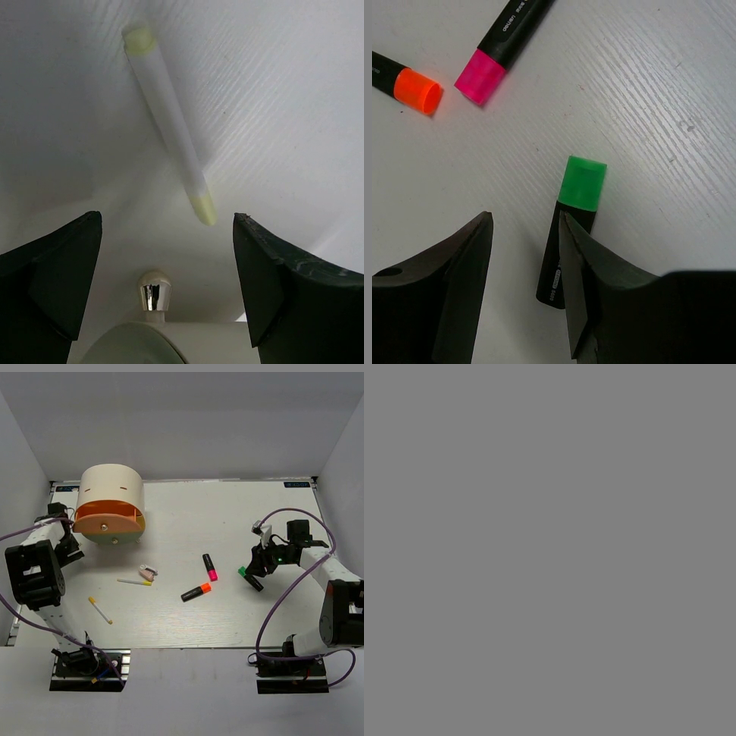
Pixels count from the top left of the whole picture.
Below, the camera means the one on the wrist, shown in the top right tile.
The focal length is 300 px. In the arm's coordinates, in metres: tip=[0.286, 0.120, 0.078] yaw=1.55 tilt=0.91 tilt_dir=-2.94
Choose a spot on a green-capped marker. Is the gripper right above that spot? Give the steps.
Green-capped marker: at (581, 183)
Spot straight below the gripper: (555, 209)
Offset right in the image: about 0.020 m
Offset up in the image: about 0.018 m
Image right, in the arm's axes = (cos(yaw), sin(yaw)) = (cos(1.55), sin(1.55)) = (0.021, 1.000)
Image up, in the arm's axes = (-sin(yaw), cos(yaw)) = (-1.000, 0.021)
Move = offset right * image right + offset up * image up = 0.020 * (0.021, 1.000) + 0.018 * (-1.000, 0.021) = (-0.018, 0.020) m
Goal = tip + move = (0.286, 0.120) + (-0.018, 0.020) = (0.268, 0.140) m
Length of the move = sqrt((-0.018)^2 + 0.020^2) = 0.027 m
Lined up (within 0.02 m)? 0.027 >= 0.02, so no
